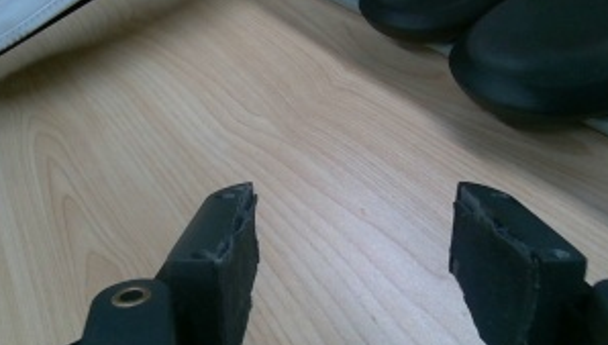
camera-nearest of the point at (527, 282) and the point at (121, 113): The point at (527, 282)
line length the point at (486, 137) to the point at (164, 235): 0.181 m
the point at (480, 237) depth estimate: 0.085 m
Distance (the point at (349, 39), the point at (121, 113)): 0.176 m
